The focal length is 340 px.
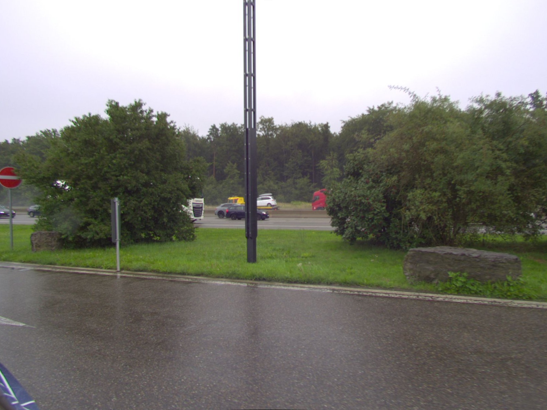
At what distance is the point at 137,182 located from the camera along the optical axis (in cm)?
1168

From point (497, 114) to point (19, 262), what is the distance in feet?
44.8

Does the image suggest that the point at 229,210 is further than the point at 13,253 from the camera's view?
Yes

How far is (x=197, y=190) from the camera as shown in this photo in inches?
561

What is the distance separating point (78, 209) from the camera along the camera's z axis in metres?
11.6

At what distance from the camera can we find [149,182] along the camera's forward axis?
12201 millimetres

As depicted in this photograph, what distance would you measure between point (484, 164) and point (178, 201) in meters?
9.88

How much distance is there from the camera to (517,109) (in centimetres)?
836

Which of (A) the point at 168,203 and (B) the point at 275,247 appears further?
(A) the point at 168,203

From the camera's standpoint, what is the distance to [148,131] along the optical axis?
12738 mm

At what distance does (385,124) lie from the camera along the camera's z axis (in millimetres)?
10221

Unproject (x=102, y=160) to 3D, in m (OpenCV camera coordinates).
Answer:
(-6.02, -1.51, 11.92)

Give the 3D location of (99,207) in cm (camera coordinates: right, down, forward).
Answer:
(-584, 8, 1137)

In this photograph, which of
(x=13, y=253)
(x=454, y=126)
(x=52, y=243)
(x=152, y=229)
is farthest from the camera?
(x=152, y=229)

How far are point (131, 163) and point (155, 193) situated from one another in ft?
4.20

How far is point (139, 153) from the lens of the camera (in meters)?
11.7

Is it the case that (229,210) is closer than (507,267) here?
No

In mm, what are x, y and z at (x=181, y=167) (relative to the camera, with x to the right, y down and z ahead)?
(-3924, -1537, 14444)

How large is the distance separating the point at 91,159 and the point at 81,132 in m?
0.92

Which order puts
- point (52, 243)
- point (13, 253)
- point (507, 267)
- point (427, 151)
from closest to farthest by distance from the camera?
point (507, 267)
point (427, 151)
point (52, 243)
point (13, 253)

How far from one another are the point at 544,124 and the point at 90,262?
443 inches

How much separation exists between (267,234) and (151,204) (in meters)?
8.14

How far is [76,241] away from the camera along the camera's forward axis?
38.0 ft
